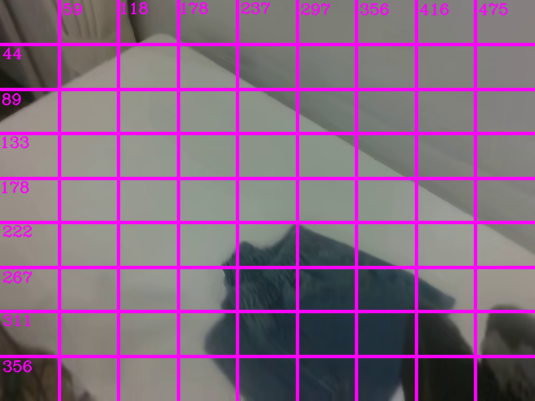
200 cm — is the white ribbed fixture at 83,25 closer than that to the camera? yes
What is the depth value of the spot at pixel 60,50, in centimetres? The camera is 137.3 cm from the spot at pixel 60,50.
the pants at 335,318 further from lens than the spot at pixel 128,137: no
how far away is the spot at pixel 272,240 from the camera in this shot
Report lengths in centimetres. Roughly 78.6 cm.
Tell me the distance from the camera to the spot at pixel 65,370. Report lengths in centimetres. It's about 66.2 cm away.
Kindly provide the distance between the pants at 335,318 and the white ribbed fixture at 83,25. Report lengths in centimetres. roughly 85.8 cm
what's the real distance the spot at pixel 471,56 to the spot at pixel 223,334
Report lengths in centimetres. ~50.9 cm
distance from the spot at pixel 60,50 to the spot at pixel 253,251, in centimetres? They're about 96.6 cm apart.
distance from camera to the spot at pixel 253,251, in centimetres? It's 72.1 cm away.
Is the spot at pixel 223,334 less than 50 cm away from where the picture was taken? no
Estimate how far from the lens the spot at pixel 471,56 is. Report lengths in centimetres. It's 70.7 cm away.
